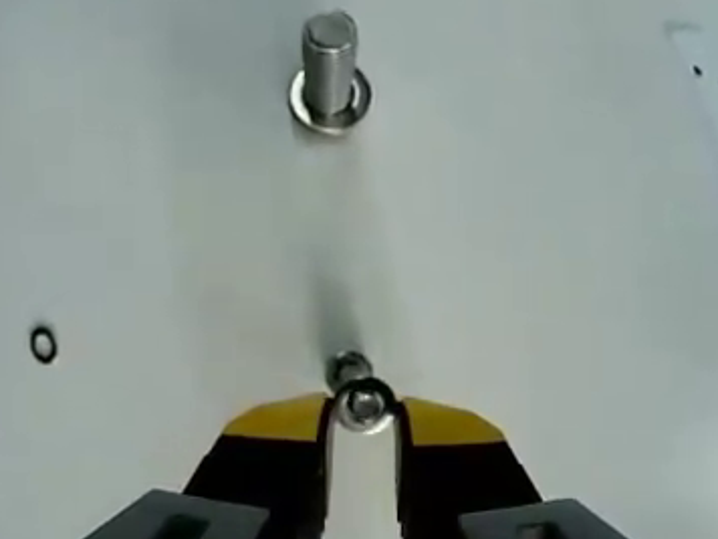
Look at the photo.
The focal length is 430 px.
Roughly how far is the small washer near (362,406) from the spot at (275,382) in the actual scene, in m? roughly 0.059 meters
Roughly how far is the spot at (293,93) from the spot at (612,19) in the actual scene, in m? roughly 0.215 meters
Roughly how far is the spot at (410,114) from the spot at (132,406) in the actual scene, in m? roughly 0.189 meters
Roughly how far is the spot at (602,326) from the spot at (434,340) in the actual scene, in m? roughly 0.090 meters
Which is farther from the spot the photo was taken from, the small washer near (362,406) or the spot at (293,93)? the spot at (293,93)
